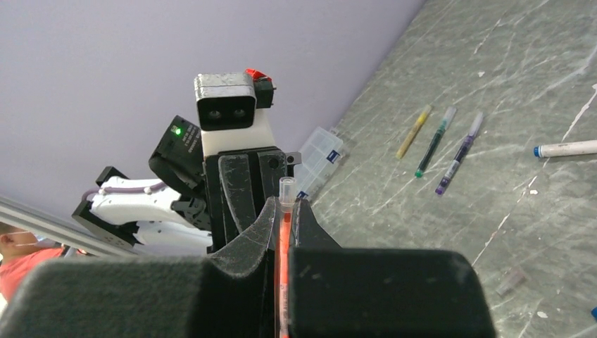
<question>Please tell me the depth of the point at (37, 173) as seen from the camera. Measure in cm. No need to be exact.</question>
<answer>Roughly 62 centimetres.</answer>
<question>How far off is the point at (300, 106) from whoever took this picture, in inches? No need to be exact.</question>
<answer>Roughly 31 inches.</answer>
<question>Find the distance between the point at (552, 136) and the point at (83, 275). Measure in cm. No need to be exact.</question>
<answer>50 centimetres or so.</answer>
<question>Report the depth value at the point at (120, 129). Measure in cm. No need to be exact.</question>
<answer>Somewhere near 65 centimetres.</answer>
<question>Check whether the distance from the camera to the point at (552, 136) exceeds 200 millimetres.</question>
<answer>yes</answer>
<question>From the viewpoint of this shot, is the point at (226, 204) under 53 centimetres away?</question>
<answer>yes</answer>
